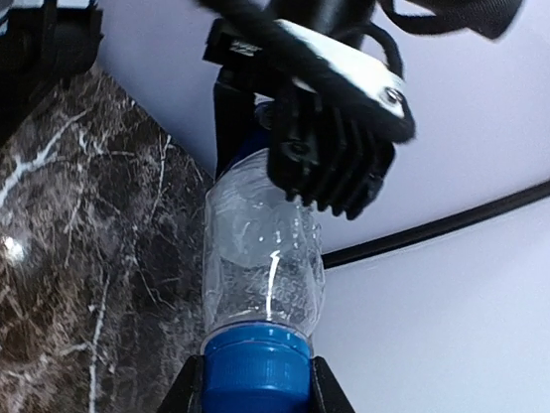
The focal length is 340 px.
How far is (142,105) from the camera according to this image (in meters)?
0.530

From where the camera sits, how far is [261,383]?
0.236 feet

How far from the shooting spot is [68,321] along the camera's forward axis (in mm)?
287

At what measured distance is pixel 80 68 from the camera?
244 mm

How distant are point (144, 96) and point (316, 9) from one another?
45.7 cm

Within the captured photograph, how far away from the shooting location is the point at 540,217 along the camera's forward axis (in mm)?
619

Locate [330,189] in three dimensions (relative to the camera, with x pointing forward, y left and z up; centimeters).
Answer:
(9.4, -1.5, 0.5)

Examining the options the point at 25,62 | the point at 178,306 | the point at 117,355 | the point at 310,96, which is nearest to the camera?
the point at 310,96

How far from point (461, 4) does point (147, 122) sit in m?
0.457

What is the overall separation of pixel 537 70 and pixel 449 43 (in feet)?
0.621

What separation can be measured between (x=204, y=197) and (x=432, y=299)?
0.529m

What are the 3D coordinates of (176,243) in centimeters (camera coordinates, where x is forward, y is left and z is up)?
(46.7, 14.0, -5.3)

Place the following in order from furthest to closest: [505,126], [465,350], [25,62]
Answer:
[465,350], [505,126], [25,62]

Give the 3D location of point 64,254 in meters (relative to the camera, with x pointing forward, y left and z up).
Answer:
(0.306, 0.220, -0.052)

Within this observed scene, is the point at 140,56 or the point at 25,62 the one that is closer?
the point at 25,62

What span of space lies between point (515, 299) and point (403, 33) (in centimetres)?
55.6

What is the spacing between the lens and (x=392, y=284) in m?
0.752

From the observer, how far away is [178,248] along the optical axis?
0.467 metres

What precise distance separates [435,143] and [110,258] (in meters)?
0.561

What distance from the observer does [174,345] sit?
0.401 meters

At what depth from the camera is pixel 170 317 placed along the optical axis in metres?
0.412

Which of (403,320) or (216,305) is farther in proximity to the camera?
(403,320)

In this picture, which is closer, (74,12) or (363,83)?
(363,83)
